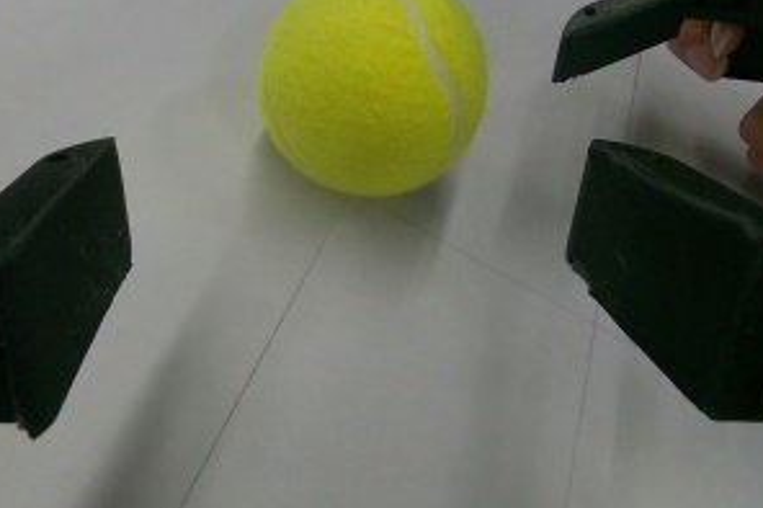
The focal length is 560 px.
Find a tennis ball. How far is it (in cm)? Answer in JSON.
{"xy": [372, 60], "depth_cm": 13.8}
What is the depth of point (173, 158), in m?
0.179
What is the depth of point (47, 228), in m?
0.078
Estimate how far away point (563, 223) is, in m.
0.208
